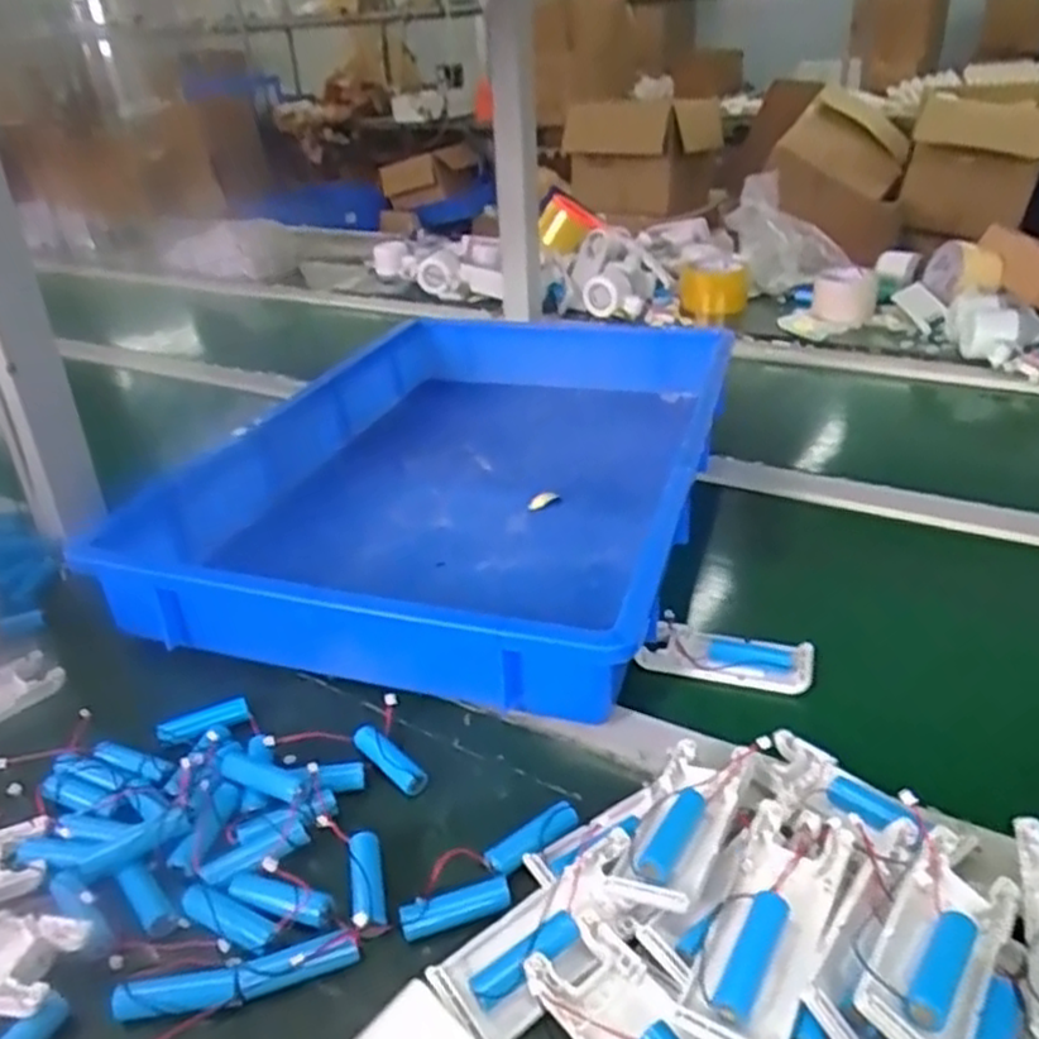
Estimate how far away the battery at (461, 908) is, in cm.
38.8
